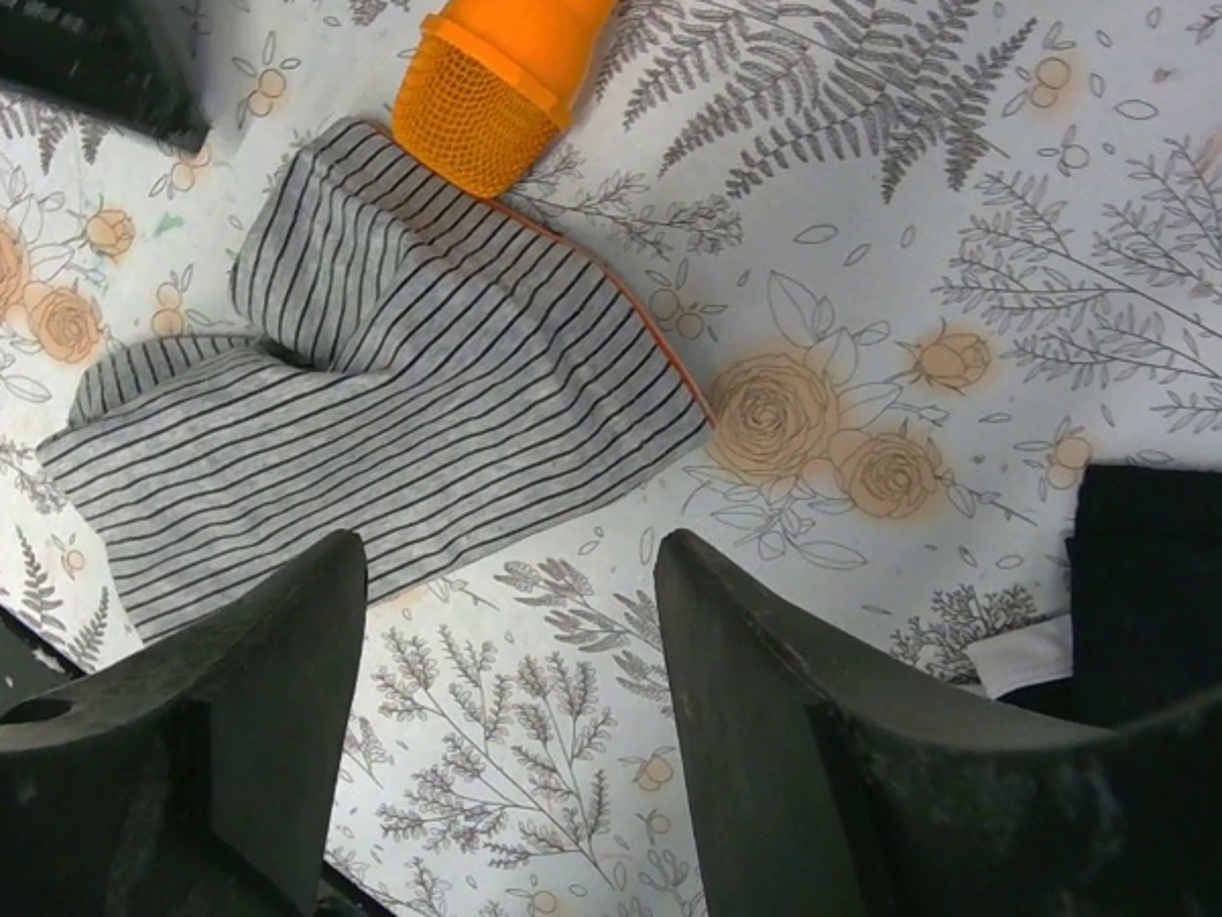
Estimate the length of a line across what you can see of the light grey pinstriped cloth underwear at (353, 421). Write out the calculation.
Physical size: about 11.6 cm
Edge pixels: (238, 259), (456, 566)
Size in pixels = sqrt((456 - 238)^2 + (566 - 259)^2) = 377 px
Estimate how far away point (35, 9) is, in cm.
23.2
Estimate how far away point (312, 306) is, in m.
0.265
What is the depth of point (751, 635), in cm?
9.5
